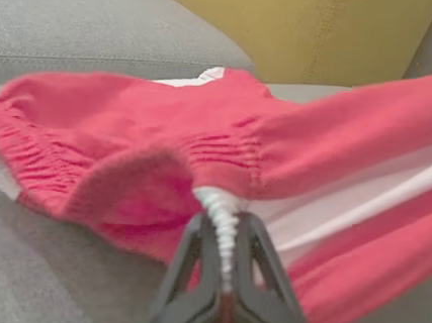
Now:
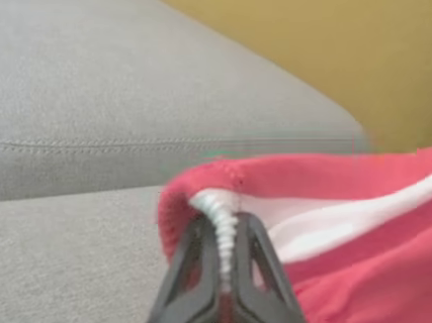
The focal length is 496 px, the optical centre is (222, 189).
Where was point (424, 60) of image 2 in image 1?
out of view
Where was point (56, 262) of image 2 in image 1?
out of view
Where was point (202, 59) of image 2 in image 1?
out of view
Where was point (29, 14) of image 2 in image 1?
out of view
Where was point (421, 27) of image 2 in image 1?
out of view
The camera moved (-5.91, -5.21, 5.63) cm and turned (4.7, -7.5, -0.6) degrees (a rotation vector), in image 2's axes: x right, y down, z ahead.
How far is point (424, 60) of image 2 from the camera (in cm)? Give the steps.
Match in image 1: out of view, so can't triangulate
Depth by eye ≈ 68.3 cm
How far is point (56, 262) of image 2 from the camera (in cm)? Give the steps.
Match in image 1: out of view, so can't triangulate
Depth by eye ≈ 22.8 cm
